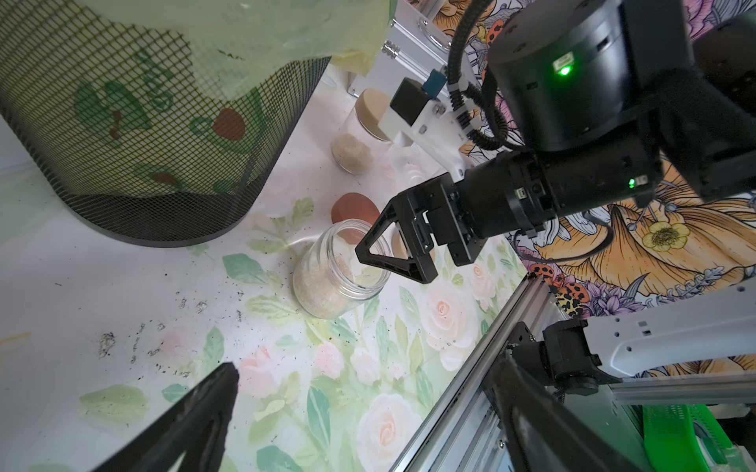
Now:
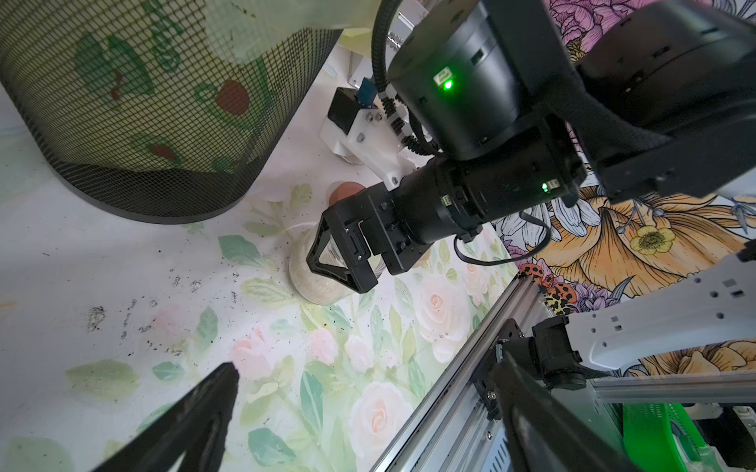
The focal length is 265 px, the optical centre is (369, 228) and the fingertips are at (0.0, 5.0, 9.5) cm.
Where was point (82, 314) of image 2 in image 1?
[94, 341]
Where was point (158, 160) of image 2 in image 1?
[161, 186]
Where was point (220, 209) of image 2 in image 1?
[223, 229]
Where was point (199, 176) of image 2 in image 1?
[201, 198]
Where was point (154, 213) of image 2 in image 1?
[159, 238]
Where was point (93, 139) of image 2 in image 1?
[96, 174]
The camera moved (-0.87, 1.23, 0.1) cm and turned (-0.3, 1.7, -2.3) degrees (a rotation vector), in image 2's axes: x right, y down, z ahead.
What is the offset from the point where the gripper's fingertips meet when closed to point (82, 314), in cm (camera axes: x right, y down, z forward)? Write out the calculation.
Same point in image 1: (94, 341)
Lens distortion: small, but non-square pixels can throw off triangulation
Depth ≈ 20.5 cm
Right of the camera ≈ -22.2 cm
Down from the camera ≈ 6.3 cm
Offset = (right, down, depth) - fingertips = (-22.2, 6.3, 20.5) - (0.0, 5.0, 9.5) = (-22.2, 1.3, 11.0) cm
Between the fingers? no
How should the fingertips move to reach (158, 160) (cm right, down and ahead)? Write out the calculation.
Same point in image 1: (161, 186)
Lens distortion: small, but non-square pixels can throw off triangulation
Depth ≈ 21.9 cm
Right of the camera ≈ -17.4 cm
Down from the camera ≈ -5.3 cm
Offset = (right, down, depth) - fingertips = (-17.4, -5.3, 21.9) - (0.0, 5.0, 9.5) = (-17.4, -10.3, 12.4) cm
Between the fingers? no
